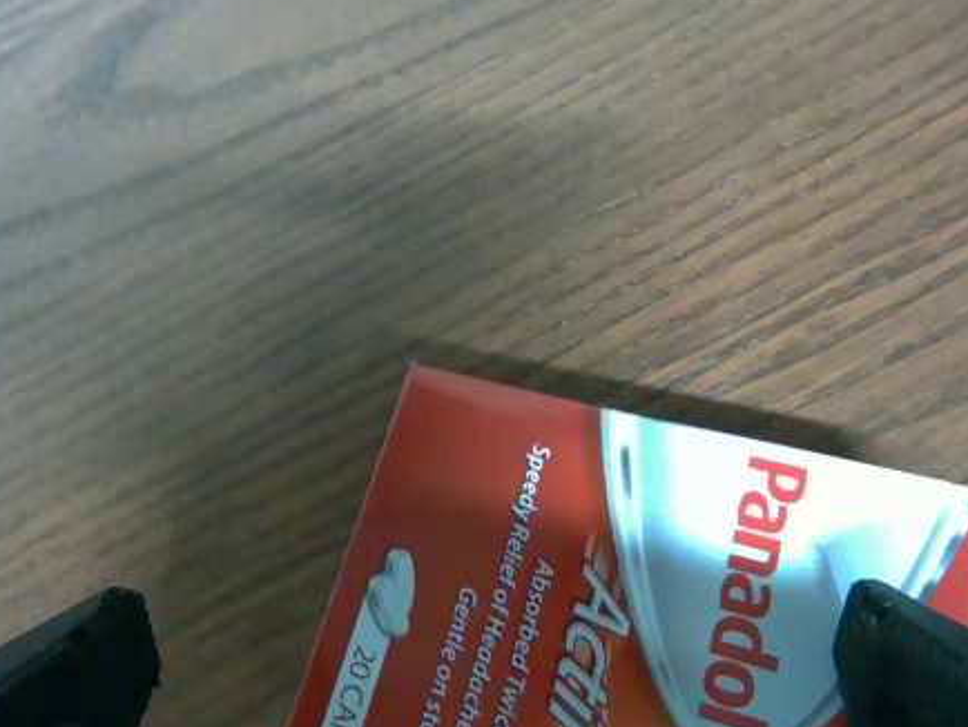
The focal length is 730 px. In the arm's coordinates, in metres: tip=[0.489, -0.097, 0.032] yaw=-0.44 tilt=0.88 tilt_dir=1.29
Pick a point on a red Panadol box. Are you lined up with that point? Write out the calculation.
Red Panadol box: pixel (610, 556)
Spot straight below the gripper: (480, 628)
Gap right in the picture ≈ 0.019 m
Gap up in the picture ≈ 0.010 m
Picture right, in the arm's axes = (cos(yaw), sin(yaw)) = (cos(-0.44), sin(-0.44)) = (0.905, -0.426)
Picture up, in the arm's axes = (-sin(yaw), cos(yaw)) = (0.426, 0.905)
Move = gap right × picture right + gap up × picture up = 0.019 × (0.905, -0.426) + 0.010 × (0.426, 0.905) = (0.021, 0.001) m
New position = tip + move = (0.489, -0.097) + (0.021, 0.001) = (0.510, -0.096) m
Distance to move = √(0.021² + 0.001²) = 0.021 m
Lined up (within 0.02 m)? 0.021 ≥ 0.02, so no
